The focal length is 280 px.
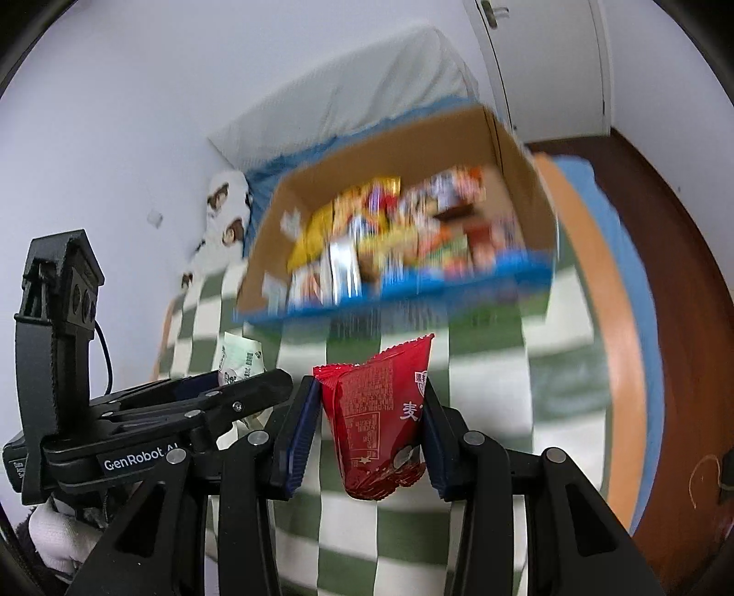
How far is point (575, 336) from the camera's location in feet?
0.684

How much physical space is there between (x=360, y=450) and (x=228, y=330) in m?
0.411

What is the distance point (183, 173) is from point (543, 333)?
5.520 feet

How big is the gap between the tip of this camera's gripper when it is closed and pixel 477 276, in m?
0.117

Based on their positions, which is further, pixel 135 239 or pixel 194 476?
pixel 135 239

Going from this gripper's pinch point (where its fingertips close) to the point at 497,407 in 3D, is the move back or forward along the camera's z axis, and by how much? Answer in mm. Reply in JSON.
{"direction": "forward", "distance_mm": 95}

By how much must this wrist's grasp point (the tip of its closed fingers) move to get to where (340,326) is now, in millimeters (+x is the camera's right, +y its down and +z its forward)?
(-26, -22, 165)

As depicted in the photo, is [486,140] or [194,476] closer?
[194,476]

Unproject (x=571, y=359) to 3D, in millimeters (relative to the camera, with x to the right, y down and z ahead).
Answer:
(187, 43, 204)

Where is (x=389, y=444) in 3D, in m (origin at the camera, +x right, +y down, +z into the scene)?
(0.009, 0.046, 0.091)

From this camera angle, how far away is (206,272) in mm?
1138

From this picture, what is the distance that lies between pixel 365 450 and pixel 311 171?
39.8 centimetres

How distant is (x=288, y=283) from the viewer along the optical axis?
1.274 ft

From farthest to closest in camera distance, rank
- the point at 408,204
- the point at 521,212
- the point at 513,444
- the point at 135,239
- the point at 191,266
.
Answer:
the point at 191,266
the point at 135,239
the point at 408,204
the point at 521,212
the point at 513,444

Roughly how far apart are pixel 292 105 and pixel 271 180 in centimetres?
45.6

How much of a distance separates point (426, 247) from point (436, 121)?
170mm

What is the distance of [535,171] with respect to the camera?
0.187 meters

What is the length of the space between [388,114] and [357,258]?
1373 mm

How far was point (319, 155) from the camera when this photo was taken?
131.5 centimetres

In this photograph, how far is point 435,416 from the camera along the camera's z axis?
0.289 ft

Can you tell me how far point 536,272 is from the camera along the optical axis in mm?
178

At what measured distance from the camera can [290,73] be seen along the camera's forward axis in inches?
41.82

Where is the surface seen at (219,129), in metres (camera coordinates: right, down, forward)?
(-0.874, -1.107, 1.289)

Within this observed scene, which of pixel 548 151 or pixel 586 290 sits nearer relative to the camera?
pixel 586 290

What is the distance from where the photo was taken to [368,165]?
1.206 ft

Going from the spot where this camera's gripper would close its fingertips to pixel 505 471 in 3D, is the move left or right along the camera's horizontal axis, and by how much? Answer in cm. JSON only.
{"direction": "right", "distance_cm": 3.6}

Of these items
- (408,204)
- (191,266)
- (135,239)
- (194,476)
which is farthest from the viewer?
(191,266)
